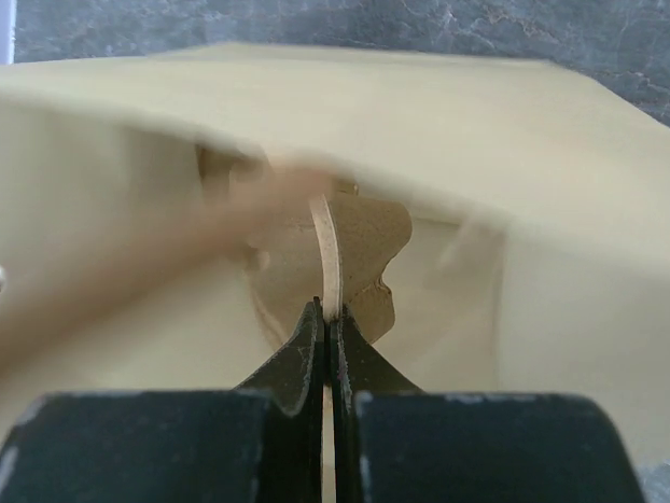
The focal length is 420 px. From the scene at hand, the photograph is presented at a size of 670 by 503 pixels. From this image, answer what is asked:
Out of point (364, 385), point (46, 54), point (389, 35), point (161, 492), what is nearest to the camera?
point (161, 492)

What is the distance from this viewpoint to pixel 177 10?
36.1cm

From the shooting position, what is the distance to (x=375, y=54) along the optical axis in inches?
11.70

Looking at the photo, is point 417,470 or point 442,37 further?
point 442,37

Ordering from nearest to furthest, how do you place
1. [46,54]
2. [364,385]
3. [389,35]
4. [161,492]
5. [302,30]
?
1. [161,492]
2. [364,385]
3. [389,35]
4. [302,30]
5. [46,54]

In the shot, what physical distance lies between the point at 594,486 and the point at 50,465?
0.039m

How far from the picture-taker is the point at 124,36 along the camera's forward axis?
1.286 feet

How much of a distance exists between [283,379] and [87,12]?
0.472 metres

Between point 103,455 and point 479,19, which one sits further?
point 479,19

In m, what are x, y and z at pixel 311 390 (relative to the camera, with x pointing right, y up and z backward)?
(-0.004, -0.025, -0.076)

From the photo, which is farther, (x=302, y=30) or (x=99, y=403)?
(x=302, y=30)

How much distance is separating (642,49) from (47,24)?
1.716 ft

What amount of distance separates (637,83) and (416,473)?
0.961 ft

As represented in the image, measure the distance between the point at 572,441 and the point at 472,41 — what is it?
292mm

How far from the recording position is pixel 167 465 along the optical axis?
3.1 cm

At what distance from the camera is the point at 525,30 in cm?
25.8

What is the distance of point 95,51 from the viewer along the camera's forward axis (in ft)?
1.352

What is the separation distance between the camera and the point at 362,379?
81 millimetres

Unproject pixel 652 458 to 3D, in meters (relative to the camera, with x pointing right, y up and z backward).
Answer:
(0.214, -0.140, -0.281)

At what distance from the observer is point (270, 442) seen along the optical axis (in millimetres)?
37

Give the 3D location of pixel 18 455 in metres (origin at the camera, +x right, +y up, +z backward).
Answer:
(-0.024, -0.015, -0.031)

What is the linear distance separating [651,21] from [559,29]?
0.147ft

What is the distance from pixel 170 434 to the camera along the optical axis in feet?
0.105
